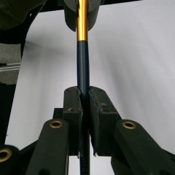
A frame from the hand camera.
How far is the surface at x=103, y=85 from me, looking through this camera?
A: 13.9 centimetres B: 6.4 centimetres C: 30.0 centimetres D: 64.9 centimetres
C

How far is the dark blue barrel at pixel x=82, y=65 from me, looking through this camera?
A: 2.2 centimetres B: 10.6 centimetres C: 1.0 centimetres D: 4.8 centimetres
B

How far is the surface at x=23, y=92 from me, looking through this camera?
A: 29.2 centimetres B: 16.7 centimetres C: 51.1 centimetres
A

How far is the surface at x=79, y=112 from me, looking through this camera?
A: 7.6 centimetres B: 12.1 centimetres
A

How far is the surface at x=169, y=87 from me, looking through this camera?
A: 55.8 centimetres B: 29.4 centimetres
B

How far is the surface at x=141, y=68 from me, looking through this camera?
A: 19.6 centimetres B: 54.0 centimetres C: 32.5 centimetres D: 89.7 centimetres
C

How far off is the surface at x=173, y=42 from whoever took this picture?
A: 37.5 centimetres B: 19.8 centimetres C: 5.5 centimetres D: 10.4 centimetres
A

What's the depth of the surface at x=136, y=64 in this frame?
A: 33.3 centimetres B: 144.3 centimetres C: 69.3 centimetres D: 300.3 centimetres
A

